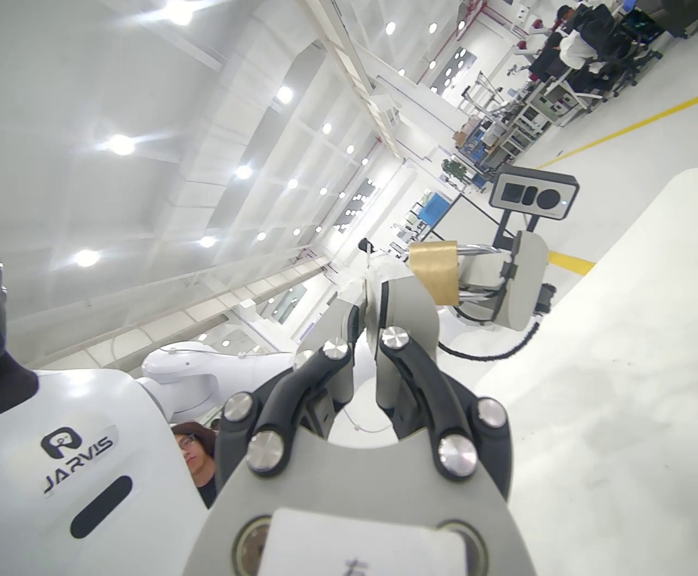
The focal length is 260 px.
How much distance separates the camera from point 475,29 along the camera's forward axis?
5327 millimetres

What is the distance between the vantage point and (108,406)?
29.9 cm

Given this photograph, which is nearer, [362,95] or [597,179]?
[597,179]

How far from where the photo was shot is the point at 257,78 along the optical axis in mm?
2987

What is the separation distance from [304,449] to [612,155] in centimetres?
341.9

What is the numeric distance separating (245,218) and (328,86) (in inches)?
100.44

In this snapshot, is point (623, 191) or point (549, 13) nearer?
point (623, 191)

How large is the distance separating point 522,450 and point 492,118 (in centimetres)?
629.1

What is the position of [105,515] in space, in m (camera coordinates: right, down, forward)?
(-0.261, 0.251, 0.226)

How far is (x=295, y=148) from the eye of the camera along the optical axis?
4.399 metres

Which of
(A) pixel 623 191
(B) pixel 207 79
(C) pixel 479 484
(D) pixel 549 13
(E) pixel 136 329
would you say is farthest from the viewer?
(D) pixel 549 13

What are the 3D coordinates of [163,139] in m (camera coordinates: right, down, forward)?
(-2.025, -1.415, 2.608)

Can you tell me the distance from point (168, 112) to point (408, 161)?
4.806 meters

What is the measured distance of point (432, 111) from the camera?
195.84 inches

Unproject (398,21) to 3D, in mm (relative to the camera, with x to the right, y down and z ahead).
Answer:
(719, -4241, 4189)

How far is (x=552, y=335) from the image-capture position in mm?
486

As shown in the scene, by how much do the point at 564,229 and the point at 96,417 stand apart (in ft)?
9.600

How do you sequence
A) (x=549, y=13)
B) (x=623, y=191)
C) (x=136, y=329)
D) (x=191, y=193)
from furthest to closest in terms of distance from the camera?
(x=549, y=13) → (x=136, y=329) → (x=191, y=193) → (x=623, y=191)

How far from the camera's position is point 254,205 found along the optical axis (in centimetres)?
453.5

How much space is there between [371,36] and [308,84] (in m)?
1.353

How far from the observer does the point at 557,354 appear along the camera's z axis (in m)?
0.445

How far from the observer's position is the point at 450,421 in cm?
6.5

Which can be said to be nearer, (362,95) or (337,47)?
(337,47)
